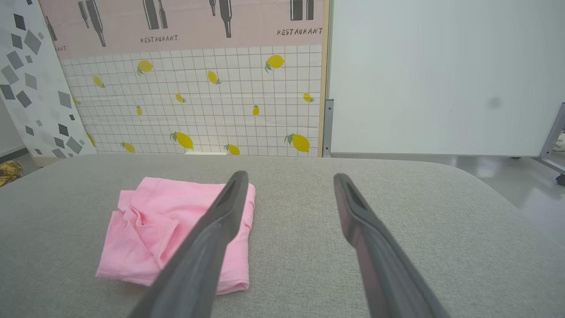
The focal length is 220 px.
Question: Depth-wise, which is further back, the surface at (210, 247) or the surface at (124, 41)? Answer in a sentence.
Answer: The surface at (124, 41), it's more distant.

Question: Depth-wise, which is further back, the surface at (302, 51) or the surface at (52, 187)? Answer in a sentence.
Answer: The surface at (302, 51), it's more distant.

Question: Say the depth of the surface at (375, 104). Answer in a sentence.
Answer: It's 102.3 centimeters away.

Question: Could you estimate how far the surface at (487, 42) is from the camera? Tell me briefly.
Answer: Somewhere near 85.7 centimeters.

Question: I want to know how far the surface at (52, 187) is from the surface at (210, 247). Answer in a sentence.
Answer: It comes to 56.9 centimeters.

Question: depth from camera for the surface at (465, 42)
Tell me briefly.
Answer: Somewhere near 86.8 centimeters.

